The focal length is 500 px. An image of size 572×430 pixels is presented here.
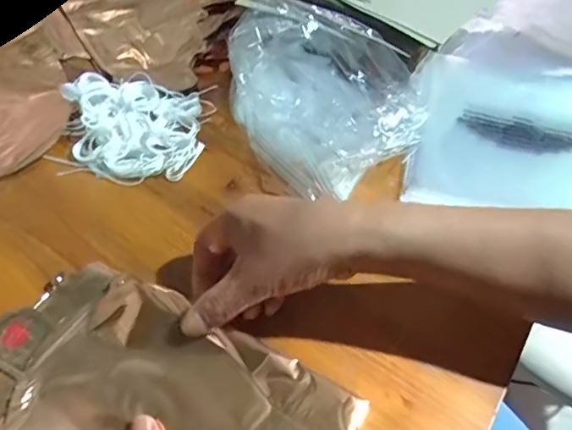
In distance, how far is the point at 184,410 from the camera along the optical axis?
0.302 m

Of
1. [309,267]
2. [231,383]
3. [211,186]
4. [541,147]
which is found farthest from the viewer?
[541,147]

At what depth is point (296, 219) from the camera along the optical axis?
28.5 centimetres

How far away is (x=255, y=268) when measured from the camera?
11.38 inches

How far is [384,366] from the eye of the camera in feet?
1.080

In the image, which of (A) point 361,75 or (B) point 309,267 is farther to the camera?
(A) point 361,75

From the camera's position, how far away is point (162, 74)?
48.4cm

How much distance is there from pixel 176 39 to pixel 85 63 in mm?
97

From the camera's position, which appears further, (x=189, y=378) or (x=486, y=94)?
(x=486, y=94)

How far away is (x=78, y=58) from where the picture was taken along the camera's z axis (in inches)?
20.21

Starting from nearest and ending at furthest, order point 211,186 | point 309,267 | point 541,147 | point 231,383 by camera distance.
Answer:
point 309,267, point 231,383, point 211,186, point 541,147

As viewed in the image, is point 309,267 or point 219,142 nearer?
point 309,267

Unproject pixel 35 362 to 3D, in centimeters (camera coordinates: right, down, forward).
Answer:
(-15.4, 9.1, 30.4)

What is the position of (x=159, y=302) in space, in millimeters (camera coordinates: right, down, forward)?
(-83, 58, 326)

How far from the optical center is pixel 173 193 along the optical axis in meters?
0.411

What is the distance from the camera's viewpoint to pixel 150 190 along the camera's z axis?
0.411m

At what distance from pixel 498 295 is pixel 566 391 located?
0.459 m

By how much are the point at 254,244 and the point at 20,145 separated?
263 millimetres

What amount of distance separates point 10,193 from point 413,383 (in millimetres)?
339

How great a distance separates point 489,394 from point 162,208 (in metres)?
0.273

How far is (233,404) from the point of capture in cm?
30.3

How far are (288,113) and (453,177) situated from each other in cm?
20.9

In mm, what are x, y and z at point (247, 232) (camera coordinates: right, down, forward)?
(-23, 10, 296)
